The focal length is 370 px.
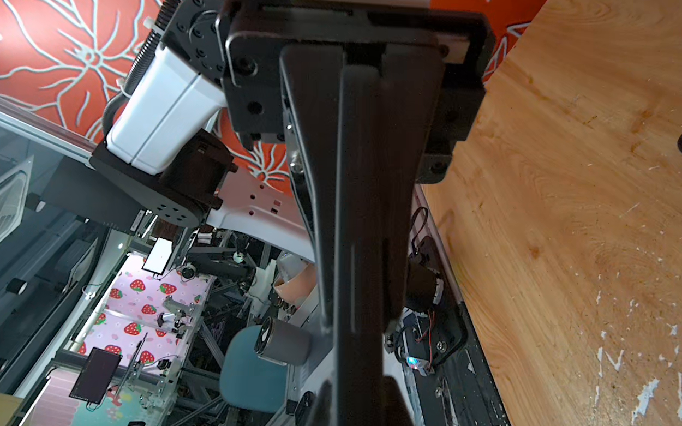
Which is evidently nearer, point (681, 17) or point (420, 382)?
point (681, 17)

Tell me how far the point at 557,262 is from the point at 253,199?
0.347m

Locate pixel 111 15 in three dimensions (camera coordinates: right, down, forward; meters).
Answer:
(-0.394, -0.321, 0.633)

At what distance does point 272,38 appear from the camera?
113mm

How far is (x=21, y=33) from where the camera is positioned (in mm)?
647

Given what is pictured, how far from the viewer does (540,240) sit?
0.419 m

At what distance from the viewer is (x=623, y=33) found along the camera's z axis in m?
0.418

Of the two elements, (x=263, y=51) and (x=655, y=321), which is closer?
(x=263, y=51)

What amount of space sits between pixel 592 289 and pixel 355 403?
0.367 metres

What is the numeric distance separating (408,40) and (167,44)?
0.177 meters

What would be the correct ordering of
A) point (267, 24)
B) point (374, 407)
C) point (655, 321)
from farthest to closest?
point (655, 321)
point (267, 24)
point (374, 407)

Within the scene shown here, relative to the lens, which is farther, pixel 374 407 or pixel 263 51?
pixel 263 51

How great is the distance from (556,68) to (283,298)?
2.552 ft

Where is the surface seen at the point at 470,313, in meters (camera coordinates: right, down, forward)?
(0.168, 0.121, 0.476)

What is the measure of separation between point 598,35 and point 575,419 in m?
0.430

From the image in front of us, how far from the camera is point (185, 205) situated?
39.4cm

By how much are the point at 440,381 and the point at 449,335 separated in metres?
0.054

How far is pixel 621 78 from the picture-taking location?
0.397 meters

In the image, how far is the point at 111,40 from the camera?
0.654 m

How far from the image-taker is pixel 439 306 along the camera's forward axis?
53.1 centimetres

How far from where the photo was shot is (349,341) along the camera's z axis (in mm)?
73

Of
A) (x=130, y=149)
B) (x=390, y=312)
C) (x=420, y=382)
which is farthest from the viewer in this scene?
(x=420, y=382)

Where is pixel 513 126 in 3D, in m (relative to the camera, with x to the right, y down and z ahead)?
(0.264, -0.125, 0.541)
